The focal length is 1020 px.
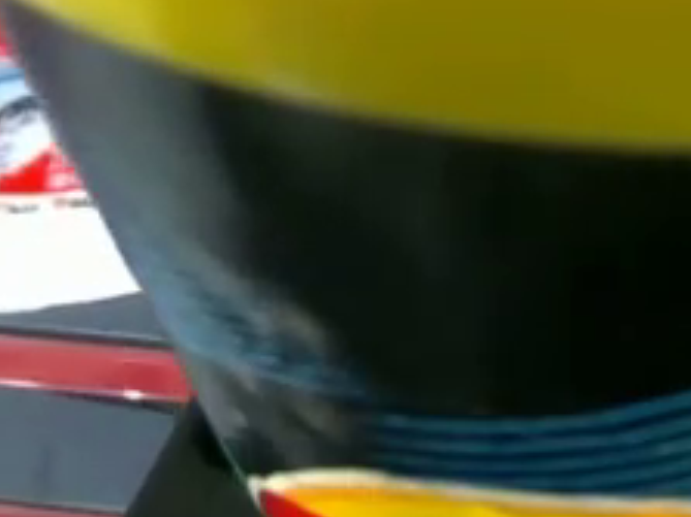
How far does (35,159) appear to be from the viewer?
729 mm

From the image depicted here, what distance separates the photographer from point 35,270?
2.378ft

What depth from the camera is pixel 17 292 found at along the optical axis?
0.725 m

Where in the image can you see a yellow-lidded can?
(658,329)

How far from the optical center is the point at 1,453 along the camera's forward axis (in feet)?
3.599

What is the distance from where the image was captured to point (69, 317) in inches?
28.57
